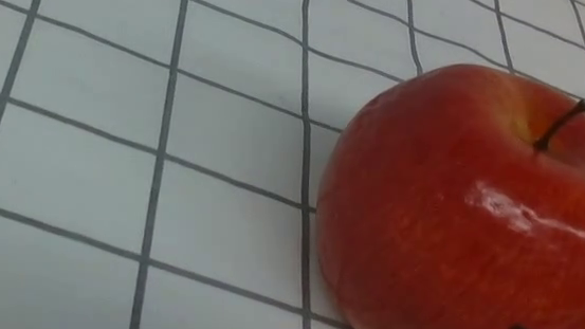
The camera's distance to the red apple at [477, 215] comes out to 8.7 inches.
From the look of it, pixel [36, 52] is 10.7 inches from the camera.
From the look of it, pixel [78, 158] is 10.0 inches from the camera.
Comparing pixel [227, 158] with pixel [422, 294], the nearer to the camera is pixel [422, 294].
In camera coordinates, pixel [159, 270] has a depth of 9.5 inches.
